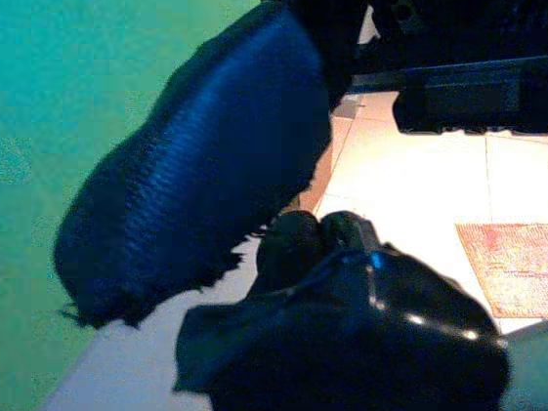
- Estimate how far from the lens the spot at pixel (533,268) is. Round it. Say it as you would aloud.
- One hundred thirteen centimetres
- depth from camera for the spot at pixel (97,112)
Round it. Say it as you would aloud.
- Thirty-two centimetres
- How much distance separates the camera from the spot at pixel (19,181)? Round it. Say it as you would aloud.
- Twenty-seven centimetres
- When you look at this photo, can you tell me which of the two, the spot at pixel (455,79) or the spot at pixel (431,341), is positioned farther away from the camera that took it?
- The spot at pixel (455,79)
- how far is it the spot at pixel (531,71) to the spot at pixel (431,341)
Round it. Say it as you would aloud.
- Six centimetres
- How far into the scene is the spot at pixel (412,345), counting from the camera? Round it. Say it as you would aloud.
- Six centimetres
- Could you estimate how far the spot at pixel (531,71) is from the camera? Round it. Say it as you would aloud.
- Seven centimetres
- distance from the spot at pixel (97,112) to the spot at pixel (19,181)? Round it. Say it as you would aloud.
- Eight centimetres
